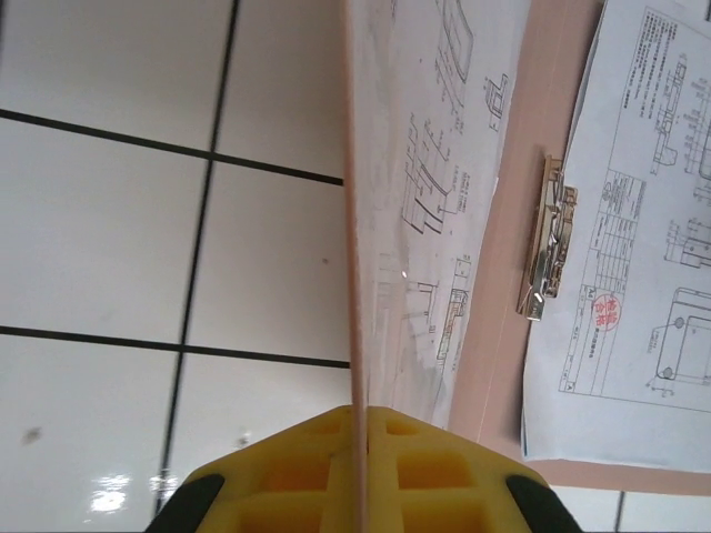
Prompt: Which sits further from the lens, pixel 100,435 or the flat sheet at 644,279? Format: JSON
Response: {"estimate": "flat sheet at 644,279"}

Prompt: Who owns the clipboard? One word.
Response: Unknown

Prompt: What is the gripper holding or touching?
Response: The edge of a thin brownish-pink board

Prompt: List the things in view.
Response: Boards, metal clip, printed drawings, yellow gripper, tiled floor

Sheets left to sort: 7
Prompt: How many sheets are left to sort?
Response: There are 7 sheets left to sort.

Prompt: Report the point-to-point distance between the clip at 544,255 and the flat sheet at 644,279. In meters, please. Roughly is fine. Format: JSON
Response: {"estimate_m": 0.08}

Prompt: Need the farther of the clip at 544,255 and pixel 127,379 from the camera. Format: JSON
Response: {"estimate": "clip at 544,255"}

